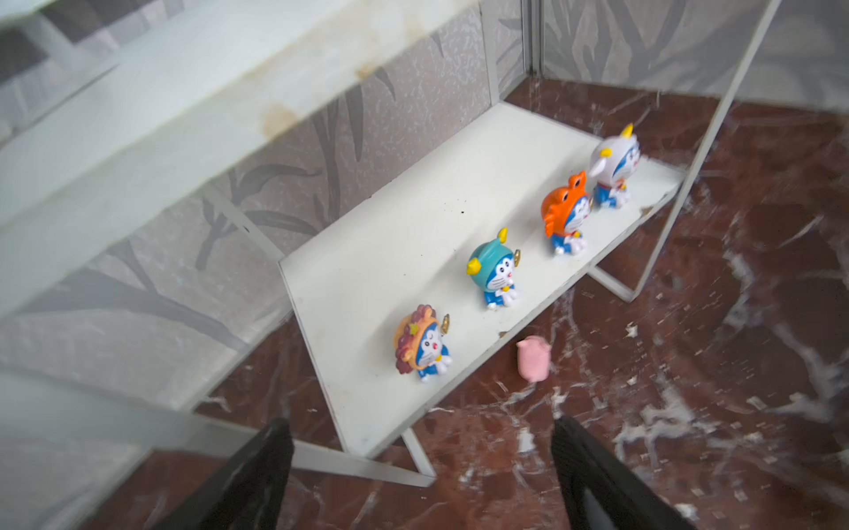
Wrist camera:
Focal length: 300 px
Operator: Scanning the photo from top to bottom, do you reach the pink pig after the teal-hooded figurine at (493, 262)?
Robot: Yes
Operator: If a scanner read this picture from top to bottom, which of the teal-hooded figurine at (493, 262) or the pink pig would get scanned last?
Robot: The pink pig
Operator: If horizontal pixel positions are counted from the image's right edge, is the teal-hooded figurine at (493, 262)'s value smaller or larger than the gripper's?
Robot: Smaller
